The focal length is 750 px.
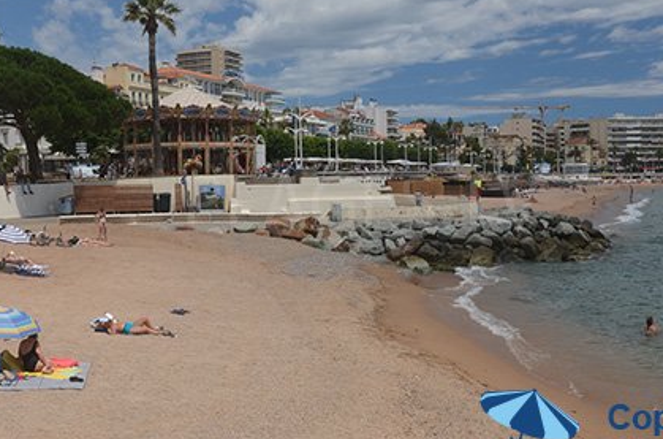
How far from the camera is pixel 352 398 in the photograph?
38.5ft

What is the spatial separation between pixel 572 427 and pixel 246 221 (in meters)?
31.1

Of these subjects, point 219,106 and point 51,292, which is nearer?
point 51,292

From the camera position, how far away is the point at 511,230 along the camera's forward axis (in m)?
37.2

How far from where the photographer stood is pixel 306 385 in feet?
40.0

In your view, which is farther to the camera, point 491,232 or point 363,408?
point 491,232

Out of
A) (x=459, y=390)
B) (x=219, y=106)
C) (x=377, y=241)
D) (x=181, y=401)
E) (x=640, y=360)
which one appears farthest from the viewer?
(x=219, y=106)

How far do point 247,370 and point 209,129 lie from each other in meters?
39.5

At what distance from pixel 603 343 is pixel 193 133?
36661mm

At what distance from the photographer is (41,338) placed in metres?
13.6

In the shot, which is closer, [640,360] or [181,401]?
[181,401]

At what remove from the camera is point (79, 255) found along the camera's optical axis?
24.7m

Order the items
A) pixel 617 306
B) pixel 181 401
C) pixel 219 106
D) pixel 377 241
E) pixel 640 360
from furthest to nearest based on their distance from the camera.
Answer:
pixel 219 106 → pixel 377 241 → pixel 617 306 → pixel 640 360 → pixel 181 401

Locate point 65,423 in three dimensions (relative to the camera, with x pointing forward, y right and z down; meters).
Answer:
(9.43, -3.31, 2.54)

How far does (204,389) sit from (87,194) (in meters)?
27.6

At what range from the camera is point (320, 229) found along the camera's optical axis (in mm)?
36531

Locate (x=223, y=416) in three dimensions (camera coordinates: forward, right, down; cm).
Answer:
(1031, -146, 267)

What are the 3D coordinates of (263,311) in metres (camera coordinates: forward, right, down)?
(18.87, -1.70, 2.29)

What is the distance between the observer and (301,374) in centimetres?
1289

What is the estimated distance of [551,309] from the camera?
22869 millimetres

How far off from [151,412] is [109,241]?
67.1ft

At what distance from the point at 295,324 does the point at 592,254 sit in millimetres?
24325

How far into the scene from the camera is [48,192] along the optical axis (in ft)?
127
